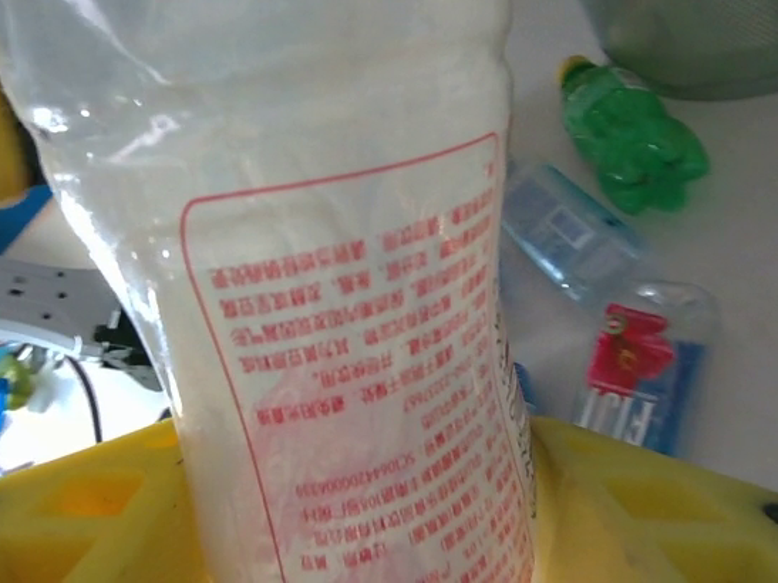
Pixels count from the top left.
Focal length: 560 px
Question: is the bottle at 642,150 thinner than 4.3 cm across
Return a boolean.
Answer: false

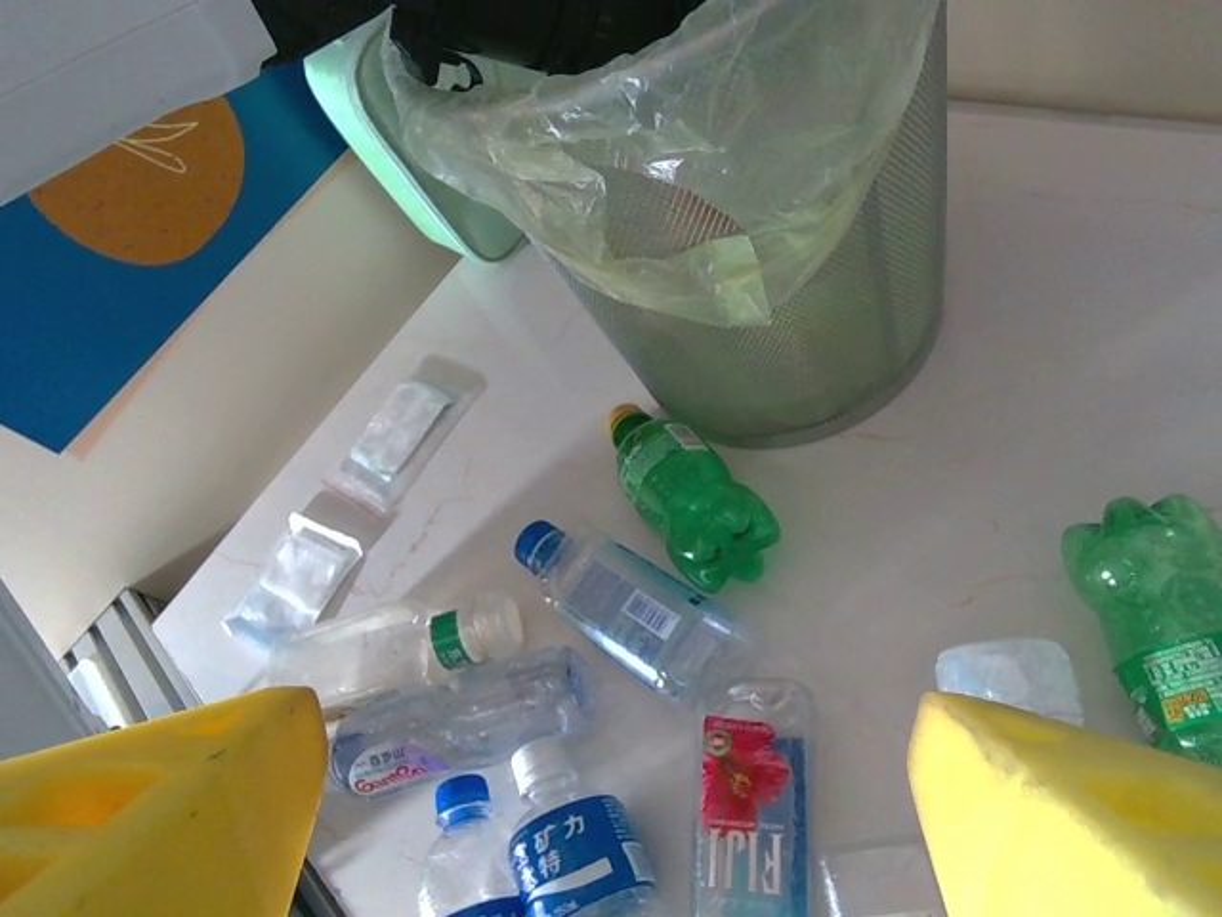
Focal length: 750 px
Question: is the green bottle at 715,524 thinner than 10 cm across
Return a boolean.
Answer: true

